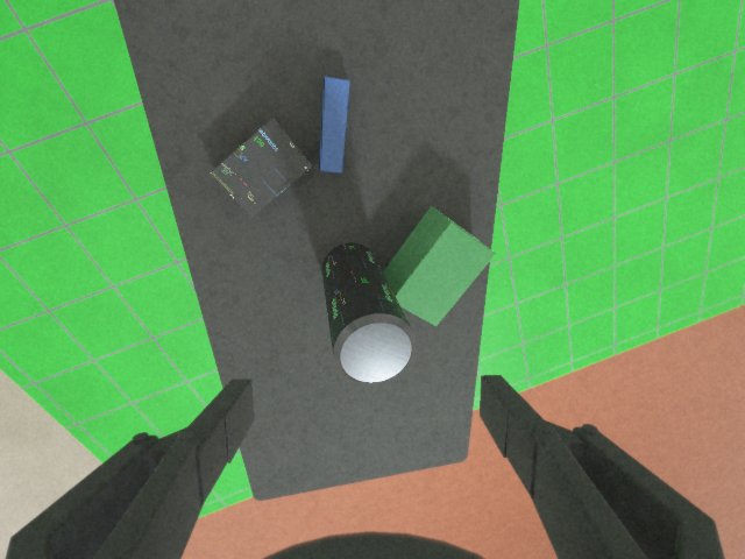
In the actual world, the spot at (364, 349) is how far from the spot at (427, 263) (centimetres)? 10.8 cm.
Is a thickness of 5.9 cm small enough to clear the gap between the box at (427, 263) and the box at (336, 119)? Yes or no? Yes.
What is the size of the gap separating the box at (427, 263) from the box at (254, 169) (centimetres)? 10.9 cm.
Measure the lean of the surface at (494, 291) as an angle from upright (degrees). 90 deg.
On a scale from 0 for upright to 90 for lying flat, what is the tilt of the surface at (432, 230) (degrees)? 0 deg.
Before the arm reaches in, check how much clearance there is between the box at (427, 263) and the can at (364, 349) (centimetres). 0.4 cm.
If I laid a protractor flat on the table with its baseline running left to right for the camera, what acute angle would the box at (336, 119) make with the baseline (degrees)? 83 deg.
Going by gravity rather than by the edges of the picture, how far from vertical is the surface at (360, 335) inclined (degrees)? 89 deg.
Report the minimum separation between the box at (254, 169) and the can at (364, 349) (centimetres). 6.8 cm.
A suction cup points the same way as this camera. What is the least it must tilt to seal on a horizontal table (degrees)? 28 deg.
